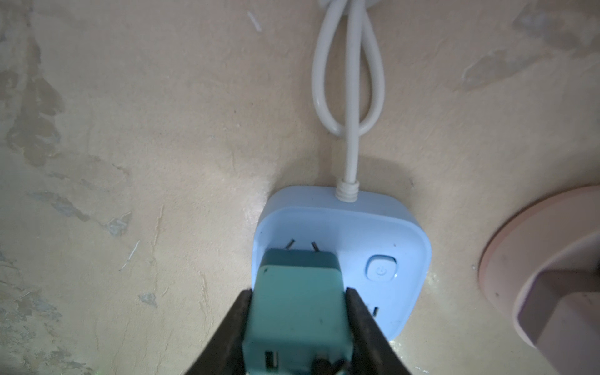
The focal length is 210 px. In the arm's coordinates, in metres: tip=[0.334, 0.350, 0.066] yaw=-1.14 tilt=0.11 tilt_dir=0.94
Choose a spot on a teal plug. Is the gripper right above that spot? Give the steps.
Teal plug: pixel (297, 324)
Going straight down, the gripper lands at: (298, 306)
Gap right in the image ~ 0.000 m
Gap up in the image ~ 0.012 m, after correcting for the viewing angle (in raw pixels, the point is below the landing spot)
Image right, in the arm's axes = (cos(yaw), sin(yaw)) = (cos(-1.14), sin(-1.14)) = (0.418, -0.909)
Image up, in the arm's axes = (-sin(yaw), cos(yaw)) = (0.909, 0.418)
Move = gap right * image right + gap up * image up = 0.000 * (0.418, -0.909) + 0.012 * (0.909, 0.418) = (0.011, 0.005) m
Target = tip + move = (0.334, 0.350) + (0.011, 0.005) = (0.345, 0.355) m
Length of the move = sqrt(0.011**2 + 0.005**2) = 0.012 m
Lined up (within 0.02 m)? 0.012 < 0.02, so yes
